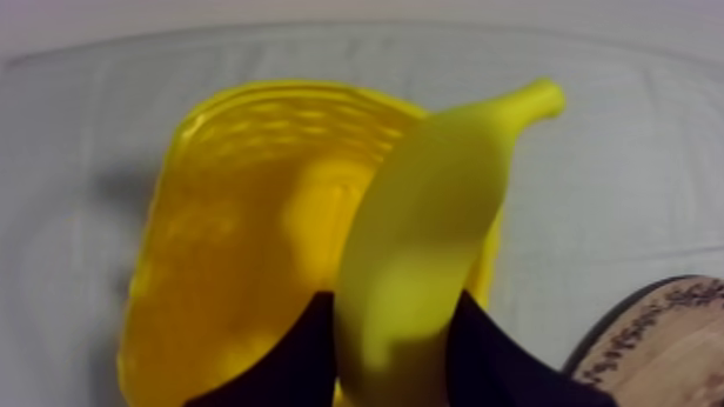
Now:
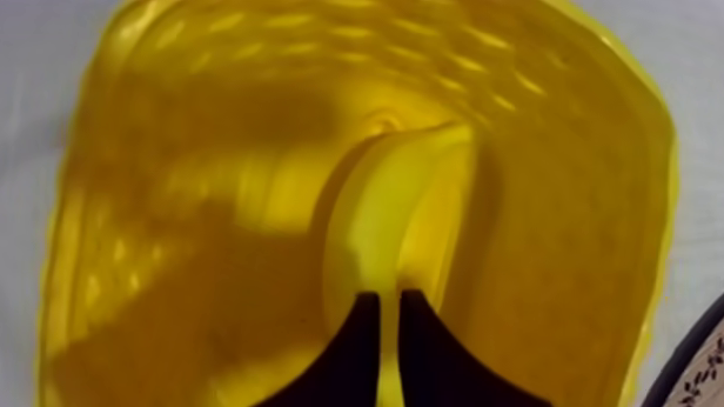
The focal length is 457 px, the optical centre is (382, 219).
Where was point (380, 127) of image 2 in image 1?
[340, 189]
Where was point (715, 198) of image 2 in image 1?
[608, 231]
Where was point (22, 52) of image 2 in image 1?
[96, 126]
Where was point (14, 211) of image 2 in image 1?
[91, 239]
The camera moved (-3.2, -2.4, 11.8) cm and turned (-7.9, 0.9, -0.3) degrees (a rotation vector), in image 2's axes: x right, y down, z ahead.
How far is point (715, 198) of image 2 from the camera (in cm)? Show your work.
Same point in image 1: (608, 231)
Lens distortion: too large to triangulate
Depth ~ 24.4 cm
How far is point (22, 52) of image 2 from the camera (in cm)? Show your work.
Same point in image 1: (96, 126)
Lens distortion: too large to triangulate
Depth ~ 21.1 cm
